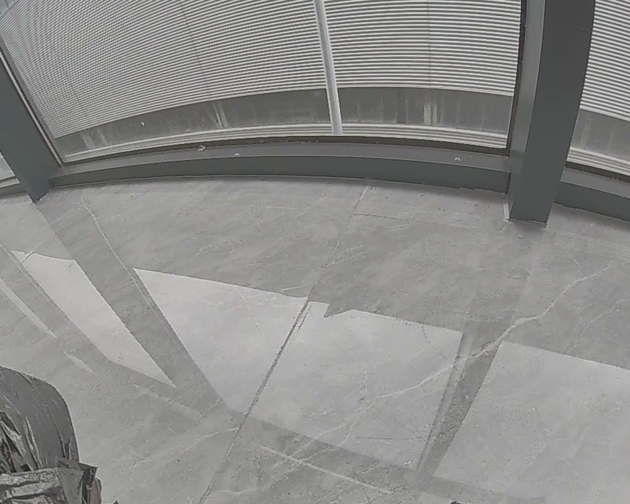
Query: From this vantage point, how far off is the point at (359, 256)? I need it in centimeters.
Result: 53 cm
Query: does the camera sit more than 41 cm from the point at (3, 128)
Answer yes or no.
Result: yes
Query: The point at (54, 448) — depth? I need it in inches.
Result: 4 in
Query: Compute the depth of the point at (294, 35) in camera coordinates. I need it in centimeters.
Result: 66 cm
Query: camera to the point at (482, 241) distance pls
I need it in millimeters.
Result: 527 mm
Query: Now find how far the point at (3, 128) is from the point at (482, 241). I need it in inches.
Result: 57 in
